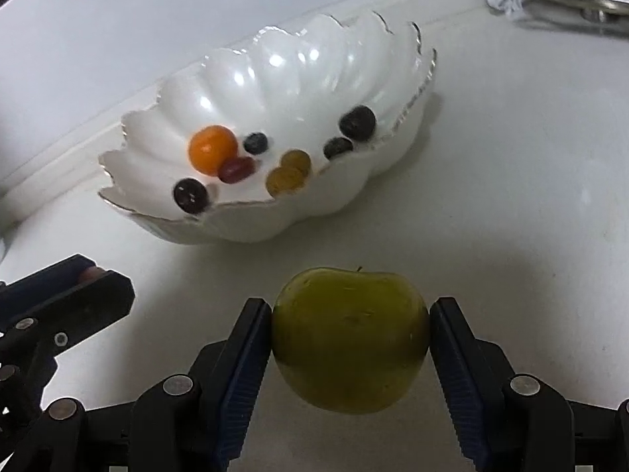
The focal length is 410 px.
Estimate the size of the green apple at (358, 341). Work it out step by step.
Real span ≈ 4.4 cm
Edge pixels: (271, 338), (428, 345)
Apparent span = √((428 - 271)² + (345 - 338)²) = 157 px
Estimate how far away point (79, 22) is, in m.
0.35
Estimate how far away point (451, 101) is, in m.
0.35
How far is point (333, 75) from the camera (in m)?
0.39
